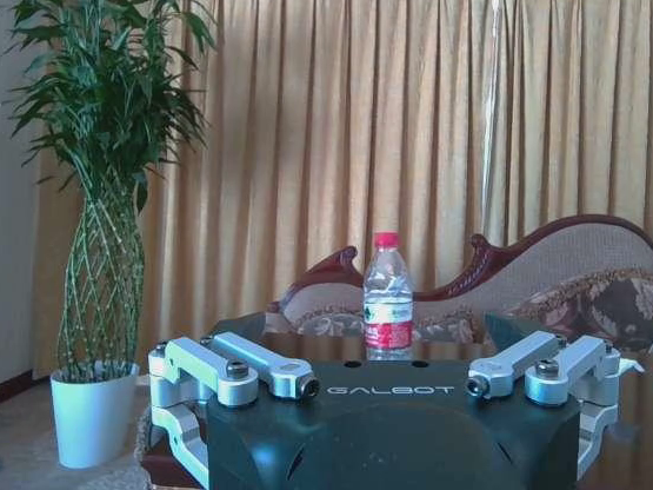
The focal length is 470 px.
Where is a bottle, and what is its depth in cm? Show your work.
Position in the image: (387, 297)
Endpoints: (363, 297), (412, 295)
Size in the image = sqrt((412 - 363)^2 + (297 - 295)^2) = 49 px
Actual size ≈ 6.3 cm
Depth = focal length * actual size / size in the image = 470 * 6.3 / 49 = 60.4 cm
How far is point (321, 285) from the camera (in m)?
2.005
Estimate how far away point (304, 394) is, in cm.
17.5
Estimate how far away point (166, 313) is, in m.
2.557
